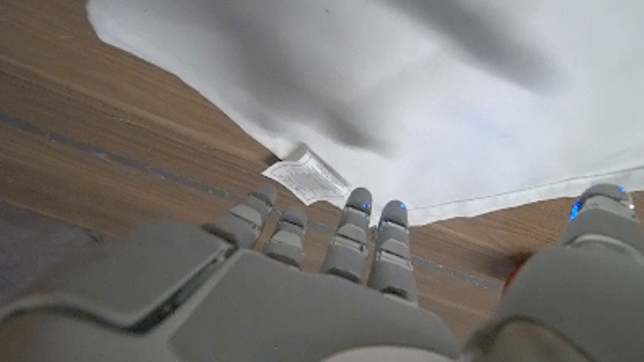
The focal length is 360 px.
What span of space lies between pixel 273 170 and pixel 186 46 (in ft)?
0.34

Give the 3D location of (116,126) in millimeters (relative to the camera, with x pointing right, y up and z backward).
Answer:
(-159, 39, -308)

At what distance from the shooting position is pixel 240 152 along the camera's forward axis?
29.5 centimetres

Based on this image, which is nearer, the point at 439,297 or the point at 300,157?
the point at 300,157

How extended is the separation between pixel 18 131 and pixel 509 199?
1.361ft

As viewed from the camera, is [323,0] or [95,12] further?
[95,12]

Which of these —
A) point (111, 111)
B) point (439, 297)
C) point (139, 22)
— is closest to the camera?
point (139, 22)

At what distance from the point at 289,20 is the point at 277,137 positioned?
9.0cm

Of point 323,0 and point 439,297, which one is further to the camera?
point 439,297

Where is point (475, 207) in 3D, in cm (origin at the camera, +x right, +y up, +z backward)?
(11.3, -1.8, -25.3)

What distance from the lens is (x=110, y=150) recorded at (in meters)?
0.34

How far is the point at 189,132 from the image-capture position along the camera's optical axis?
0.29 meters

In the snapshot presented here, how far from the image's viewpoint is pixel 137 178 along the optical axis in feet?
1.24

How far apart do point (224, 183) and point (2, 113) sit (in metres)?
0.18

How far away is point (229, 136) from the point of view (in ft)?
0.92

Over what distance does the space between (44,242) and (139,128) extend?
1.150 feet

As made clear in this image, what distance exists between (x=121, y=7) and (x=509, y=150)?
0.714ft

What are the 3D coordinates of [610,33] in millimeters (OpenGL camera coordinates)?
(119, 56, -137)

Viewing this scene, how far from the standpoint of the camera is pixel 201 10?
188 mm

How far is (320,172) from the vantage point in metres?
0.26

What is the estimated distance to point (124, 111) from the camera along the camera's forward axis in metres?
0.29

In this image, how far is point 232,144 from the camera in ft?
0.95

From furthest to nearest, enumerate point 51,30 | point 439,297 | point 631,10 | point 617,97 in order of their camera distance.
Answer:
point 439,297
point 51,30
point 617,97
point 631,10
